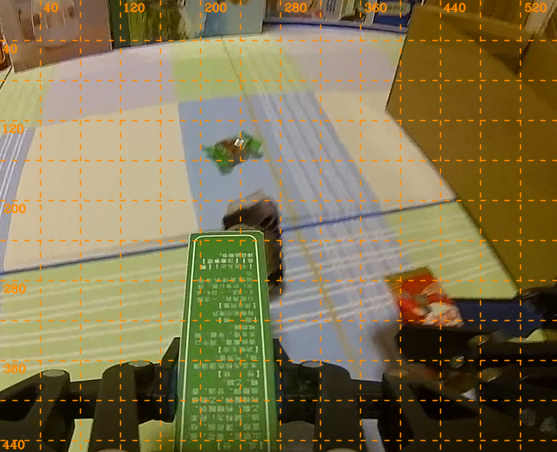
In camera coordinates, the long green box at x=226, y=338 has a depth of 12.0 cm.
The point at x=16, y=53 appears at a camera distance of 37.7 cm.
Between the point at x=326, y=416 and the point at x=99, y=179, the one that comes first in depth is the point at x=326, y=416.
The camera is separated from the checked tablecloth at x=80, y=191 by 28.5 cm.
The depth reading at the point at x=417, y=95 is 35.7 cm.
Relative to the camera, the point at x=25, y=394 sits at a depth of 7.3 cm.
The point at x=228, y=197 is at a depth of 30.0 cm.
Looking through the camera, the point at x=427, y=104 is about 34.8 cm away.
